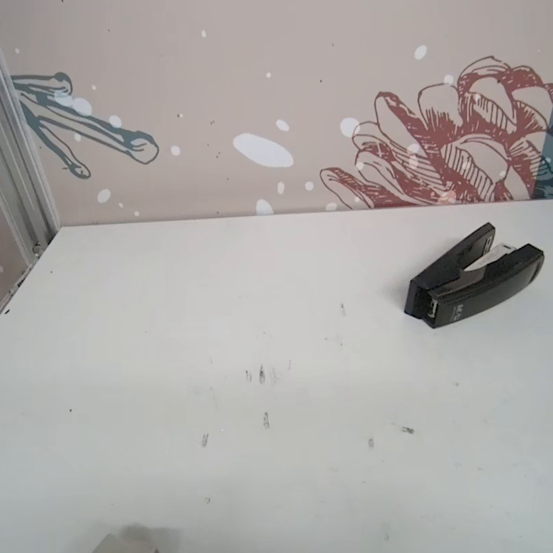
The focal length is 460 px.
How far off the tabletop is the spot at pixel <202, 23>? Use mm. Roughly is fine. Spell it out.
One hundred sixty-one millimetres.

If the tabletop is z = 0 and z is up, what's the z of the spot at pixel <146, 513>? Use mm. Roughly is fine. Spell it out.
Zero millimetres.

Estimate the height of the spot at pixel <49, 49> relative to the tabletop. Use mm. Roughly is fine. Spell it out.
One hundred fifty-six millimetres.

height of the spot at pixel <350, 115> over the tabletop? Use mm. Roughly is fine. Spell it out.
Seventy-three millimetres.

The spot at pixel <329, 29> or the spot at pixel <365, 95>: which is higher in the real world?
The spot at pixel <329, 29>.

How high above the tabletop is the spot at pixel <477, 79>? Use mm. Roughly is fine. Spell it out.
Ninety-two millimetres.

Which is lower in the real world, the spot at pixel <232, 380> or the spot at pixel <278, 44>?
The spot at pixel <232, 380>.

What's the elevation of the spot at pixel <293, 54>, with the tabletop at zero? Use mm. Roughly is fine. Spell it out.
One hundred twenty-nine millimetres.

